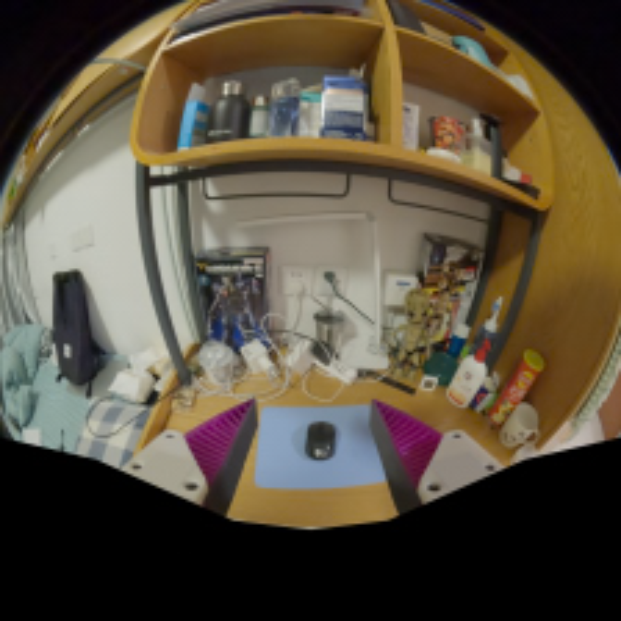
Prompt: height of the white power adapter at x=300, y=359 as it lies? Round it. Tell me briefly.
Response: I'd say 4 inches.

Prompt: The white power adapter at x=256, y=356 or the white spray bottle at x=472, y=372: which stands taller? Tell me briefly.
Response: The white spray bottle is taller.

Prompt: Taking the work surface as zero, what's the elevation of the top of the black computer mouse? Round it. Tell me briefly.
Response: Its top is 2 inches up.

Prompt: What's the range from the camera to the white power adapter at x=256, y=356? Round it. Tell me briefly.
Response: Around 25 inches.

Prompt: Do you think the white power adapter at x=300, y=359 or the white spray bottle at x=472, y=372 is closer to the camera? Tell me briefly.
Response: That's the white spray bottle.

